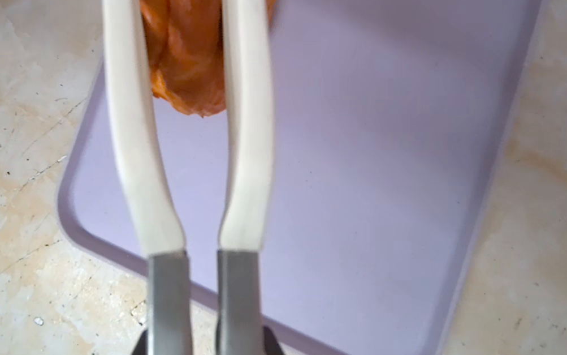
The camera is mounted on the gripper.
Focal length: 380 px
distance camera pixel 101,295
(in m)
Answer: 0.266
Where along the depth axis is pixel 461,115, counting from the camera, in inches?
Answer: 10.6
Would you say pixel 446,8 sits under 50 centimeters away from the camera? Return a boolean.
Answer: True
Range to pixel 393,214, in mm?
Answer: 267
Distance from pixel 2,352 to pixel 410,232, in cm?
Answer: 30.5
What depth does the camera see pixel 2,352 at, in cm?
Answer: 26.4
